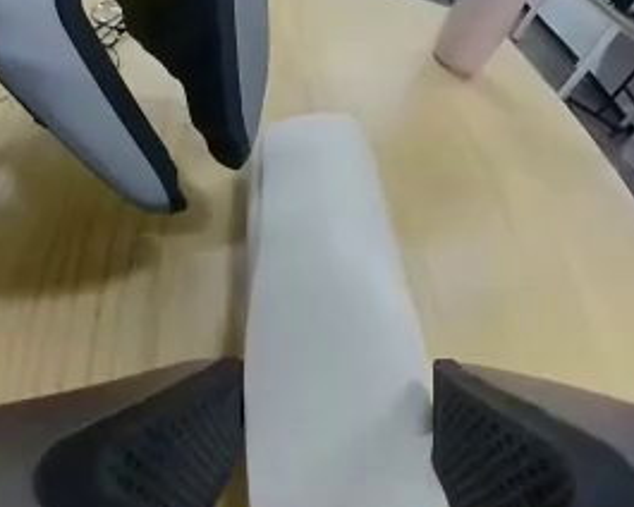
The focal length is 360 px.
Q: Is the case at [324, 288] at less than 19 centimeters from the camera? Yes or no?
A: yes
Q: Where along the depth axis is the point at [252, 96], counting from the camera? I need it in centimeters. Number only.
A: 13.6
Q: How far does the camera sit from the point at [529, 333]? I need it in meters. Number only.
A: 0.175
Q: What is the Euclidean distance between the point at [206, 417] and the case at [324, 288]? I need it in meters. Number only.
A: 0.067
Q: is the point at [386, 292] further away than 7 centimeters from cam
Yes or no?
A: yes
